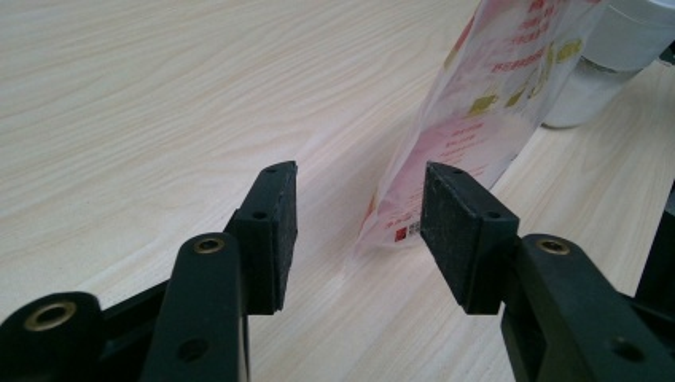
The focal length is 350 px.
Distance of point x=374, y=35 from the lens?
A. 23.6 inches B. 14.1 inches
B
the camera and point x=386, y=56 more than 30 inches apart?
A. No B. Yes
A
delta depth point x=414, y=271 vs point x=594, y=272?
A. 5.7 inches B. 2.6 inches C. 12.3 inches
A
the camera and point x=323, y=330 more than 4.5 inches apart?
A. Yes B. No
A
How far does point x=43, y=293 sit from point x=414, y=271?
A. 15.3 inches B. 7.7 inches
B
